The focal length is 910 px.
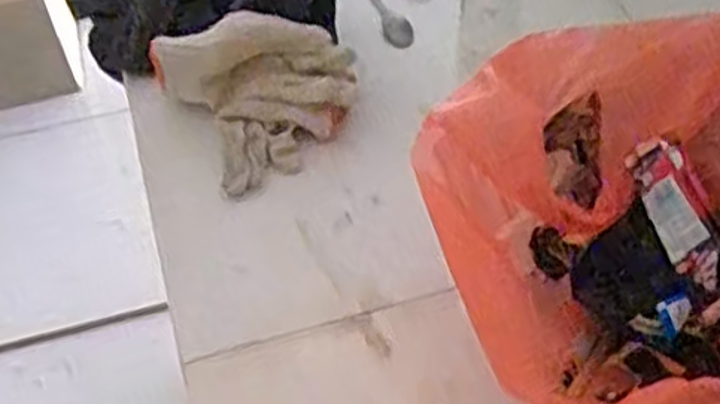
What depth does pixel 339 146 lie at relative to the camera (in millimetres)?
797

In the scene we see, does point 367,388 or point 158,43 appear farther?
point 158,43

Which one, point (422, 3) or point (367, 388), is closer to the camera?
point (367, 388)

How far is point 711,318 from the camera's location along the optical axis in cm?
52.9

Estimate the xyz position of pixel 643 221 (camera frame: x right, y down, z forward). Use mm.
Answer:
(172, 12, 541)

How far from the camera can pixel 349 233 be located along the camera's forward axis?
747 mm

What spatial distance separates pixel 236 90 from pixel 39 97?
1.25m

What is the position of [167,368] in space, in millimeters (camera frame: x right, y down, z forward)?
(-308, 269, 1473)

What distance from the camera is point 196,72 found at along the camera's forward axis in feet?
2.69

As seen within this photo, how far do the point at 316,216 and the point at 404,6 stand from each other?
0.27 metres

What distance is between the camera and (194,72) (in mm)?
818

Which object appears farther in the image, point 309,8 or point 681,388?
point 309,8

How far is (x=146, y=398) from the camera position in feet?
4.77

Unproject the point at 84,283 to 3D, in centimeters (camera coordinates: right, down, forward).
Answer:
(-58.9, 17.7, 198.7)

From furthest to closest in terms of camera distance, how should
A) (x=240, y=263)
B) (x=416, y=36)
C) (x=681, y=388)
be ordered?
(x=416, y=36), (x=240, y=263), (x=681, y=388)

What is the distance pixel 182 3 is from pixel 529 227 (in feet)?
1.53

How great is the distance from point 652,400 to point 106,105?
1566 millimetres

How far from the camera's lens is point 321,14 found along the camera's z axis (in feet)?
2.82

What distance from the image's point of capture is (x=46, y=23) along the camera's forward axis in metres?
1.78

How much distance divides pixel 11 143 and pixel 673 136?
1.66 meters

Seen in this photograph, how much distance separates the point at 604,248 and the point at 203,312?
1.182 feet

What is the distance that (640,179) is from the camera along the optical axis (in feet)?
1.73

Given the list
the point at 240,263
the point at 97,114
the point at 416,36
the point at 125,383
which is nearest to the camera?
the point at 240,263
